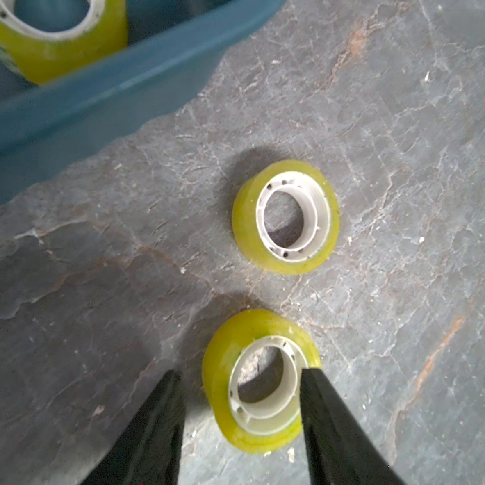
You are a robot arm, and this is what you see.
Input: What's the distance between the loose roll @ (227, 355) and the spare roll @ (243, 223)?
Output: 5.0 cm
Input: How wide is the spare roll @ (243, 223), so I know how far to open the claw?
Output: 4.8 cm
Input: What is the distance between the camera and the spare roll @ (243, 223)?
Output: 11.5 cm
